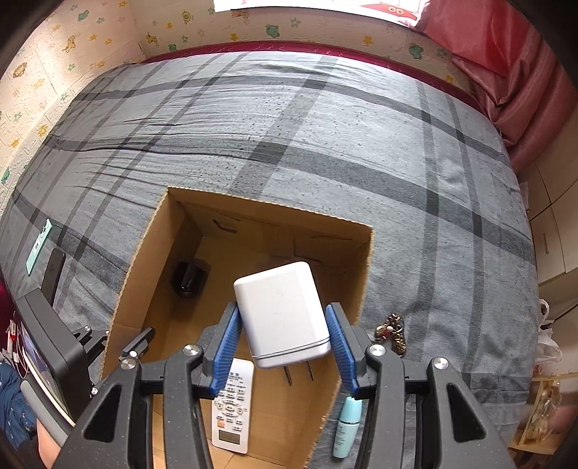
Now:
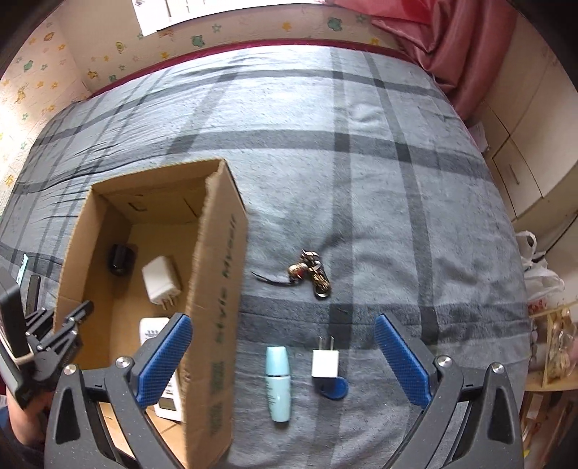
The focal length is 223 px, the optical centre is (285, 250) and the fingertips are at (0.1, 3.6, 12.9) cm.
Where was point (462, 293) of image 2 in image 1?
[491, 365]
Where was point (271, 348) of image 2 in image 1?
[351, 399]
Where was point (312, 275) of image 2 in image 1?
[394, 337]
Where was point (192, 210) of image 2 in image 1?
[294, 250]
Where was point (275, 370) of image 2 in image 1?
[350, 418]
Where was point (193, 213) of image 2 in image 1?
[293, 252]
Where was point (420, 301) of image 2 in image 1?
[463, 368]
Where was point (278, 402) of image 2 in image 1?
[345, 443]
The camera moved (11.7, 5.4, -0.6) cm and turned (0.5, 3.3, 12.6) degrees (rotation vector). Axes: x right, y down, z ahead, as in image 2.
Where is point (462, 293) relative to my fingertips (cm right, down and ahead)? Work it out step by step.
Match in image 1: (491, 365)
Lens distortion: too large to triangulate
Estimated depth ≈ 23.1 cm
Right of the camera ≈ 24.3 cm
Down from the camera ≈ 5.9 cm
From the fingertips = (right, down, depth) − fingertips = (24.3, 5.9, 23.1) − (0.1, 3.6, 12.9) = (24.2, 2.3, 10.2) cm
Between the fingers? no
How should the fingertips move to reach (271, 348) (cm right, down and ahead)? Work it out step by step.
Match in image 1: (351, 399)
Lens distortion: too large to triangulate
Estimated depth ≈ 22.0 cm
Right of the camera ≈ -1.4 cm
Down from the camera ≈ 10.4 cm
From the fingertips = (right, down, depth) − fingertips = (-1.4, 10.4, 22.0) − (0.1, 3.6, 12.9) = (-1.5, 6.8, 9.1) cm
Between the fingers? no
